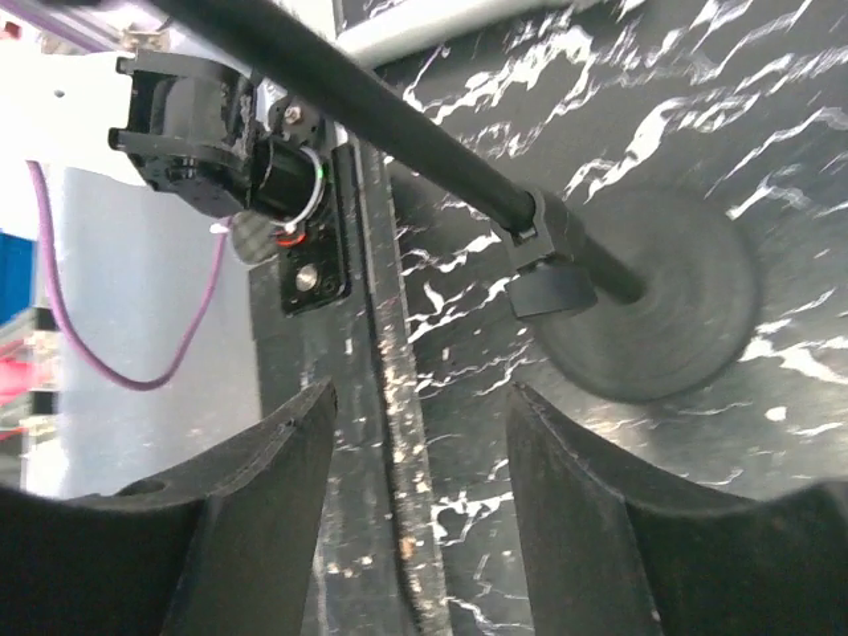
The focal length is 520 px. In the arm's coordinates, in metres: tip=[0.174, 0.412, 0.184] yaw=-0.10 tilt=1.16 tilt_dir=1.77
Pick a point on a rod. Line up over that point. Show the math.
Rod: pixel (407, 135)
Where the gripper would land: (588, 410)
Error right in the image: about 0.025 m (measured parallel to the ground, though from here the point appears left of the landing spot)
Error up in the image: about 0.050 m
Image right, in the arm's axes = (cos(yaw), sin(yaw)) = (cos(-0.10), sin(-0.10)) = (0.995, -0.100)
Image up, in the arm's axes = (-sin(yaw), cos(yaw)) = (0.100, 0.995)
Move = error right * image right + error up * image up = 0.025 * (0.995, -0.100) + 0.050 * (0.100, 0.995) = (0.030, 0.047) m
Target = tip + move = (0.174, 0.412) + (0.030, 0.047) = (0.204, 0.459) m
Distance to move = sqrt(0.030^2 + 0.047^2) = 0.056 m
Lined up already (within 0.02 m)? 0.056 >= 0.02, so no
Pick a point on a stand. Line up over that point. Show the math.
Stand: pixel (679, 281)
Where the gripper would land: (588, 410)
Error right in the image: about 0.052 m
Error up in the image: about 0.064 m
Image right, in the arm's axes = (cos(yaw), sin(yaw)) = (cos(-0.10), sin(-0.10)) = (0.995, -0.100)
Image up, in the arm's axes = (-sin(yaw), cos(yaw)) = (0.100, 0.995)
Move = error right * image right + error up * image up = 0.052 * (0.995, -0.100) + 0.064 * (0.100, 0.995) = (0.058, 0.058) m
Target = tip + move = (0.174, 0.412) + (0.058, 0.058) = (0.232, 0.470) m
Distance to move = sqrt(0.058^2 + 0.058^2) = 0.082 m
Lined up already (within 0.02 m)? 0.082 >= 0.02, so no
